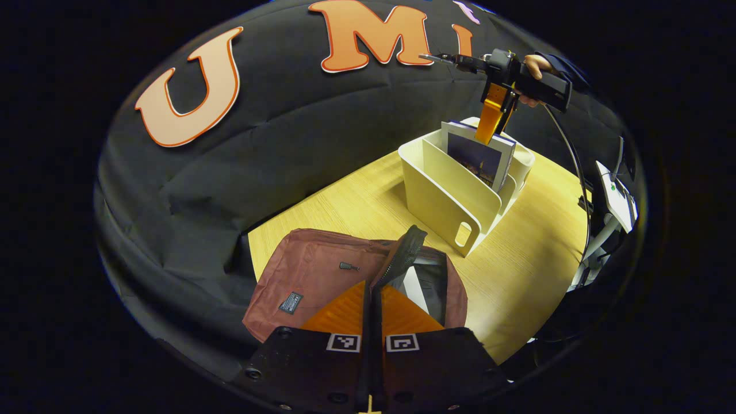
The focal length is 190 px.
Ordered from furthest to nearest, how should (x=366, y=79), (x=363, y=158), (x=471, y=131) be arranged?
(x=363, y=158)
(x=366, y=79)
(x=471, y=131)

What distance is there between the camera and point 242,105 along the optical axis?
0.252 meters

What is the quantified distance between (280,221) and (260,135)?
12.73 inches

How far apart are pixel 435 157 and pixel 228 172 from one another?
505 millimetres

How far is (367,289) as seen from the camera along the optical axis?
0.126 m

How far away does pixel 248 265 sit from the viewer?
1.618 feet

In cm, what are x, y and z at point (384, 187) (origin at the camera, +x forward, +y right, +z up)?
(55.7, 5.7, 8.6)

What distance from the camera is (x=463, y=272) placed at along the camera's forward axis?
329 mm

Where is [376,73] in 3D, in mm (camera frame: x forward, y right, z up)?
(346, 27, 406)

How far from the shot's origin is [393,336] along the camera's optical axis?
6.6cm

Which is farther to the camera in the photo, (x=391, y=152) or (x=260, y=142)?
(x=391, y=152)

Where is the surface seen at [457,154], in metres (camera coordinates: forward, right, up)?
(0.352, 0.201, 0.145)

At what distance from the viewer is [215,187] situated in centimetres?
35.9

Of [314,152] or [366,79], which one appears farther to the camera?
[314,152]

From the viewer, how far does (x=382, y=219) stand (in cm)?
47.9

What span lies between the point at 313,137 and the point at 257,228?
1.300 ft

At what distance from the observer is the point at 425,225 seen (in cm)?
43.7

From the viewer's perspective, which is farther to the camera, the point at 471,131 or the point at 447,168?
the point at 447,168

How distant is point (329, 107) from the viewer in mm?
375

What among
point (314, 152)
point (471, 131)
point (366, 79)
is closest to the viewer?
point (471, 131)

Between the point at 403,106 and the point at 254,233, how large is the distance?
688mm

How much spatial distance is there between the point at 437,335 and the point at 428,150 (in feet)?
1.362

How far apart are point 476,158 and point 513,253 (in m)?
0.265
